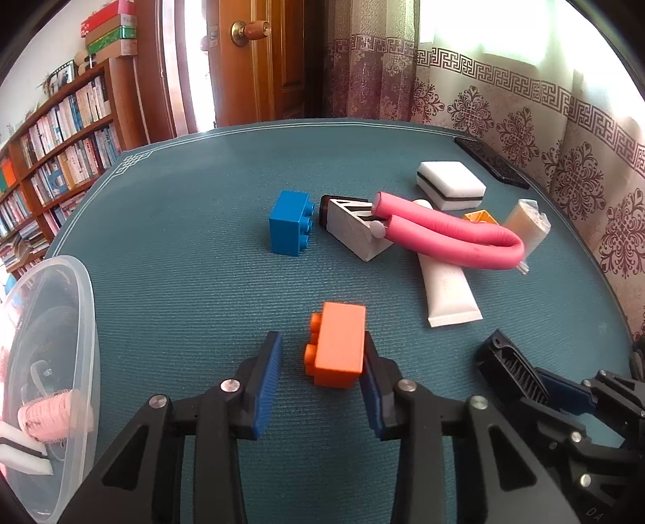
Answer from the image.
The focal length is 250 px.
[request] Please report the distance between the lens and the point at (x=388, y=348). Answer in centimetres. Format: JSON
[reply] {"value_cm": 12.6}
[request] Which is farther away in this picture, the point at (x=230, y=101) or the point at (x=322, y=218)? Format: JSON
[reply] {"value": "point at (x=230, y=101)"}
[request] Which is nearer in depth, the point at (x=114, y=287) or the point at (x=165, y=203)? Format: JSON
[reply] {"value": "point at (x=114, y=287)"}
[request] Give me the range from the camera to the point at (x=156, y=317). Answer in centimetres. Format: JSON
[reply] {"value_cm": 13.3}
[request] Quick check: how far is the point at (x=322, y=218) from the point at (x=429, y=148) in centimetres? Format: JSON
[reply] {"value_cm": 26.8}
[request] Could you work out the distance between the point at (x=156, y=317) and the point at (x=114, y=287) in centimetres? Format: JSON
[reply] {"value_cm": 6.0}
